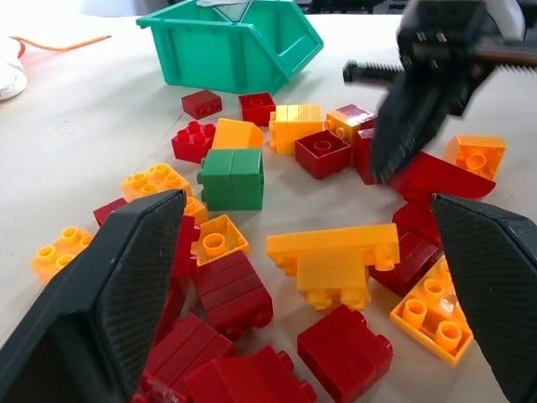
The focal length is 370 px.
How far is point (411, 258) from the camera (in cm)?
19.0
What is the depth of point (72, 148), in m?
0.341
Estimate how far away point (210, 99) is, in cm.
37.4
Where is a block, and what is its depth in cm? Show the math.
Pixel: (348, 357)
Endpoints: (316, 376), (372, 333)
Apparent size = √((372 - 316)² + (376 - 333)²) = 71 px
Real size ≈ 3.0 cm
Depth = focal length · real size / apparent size = 370 · 3.0 / 71 = 15.6 cm
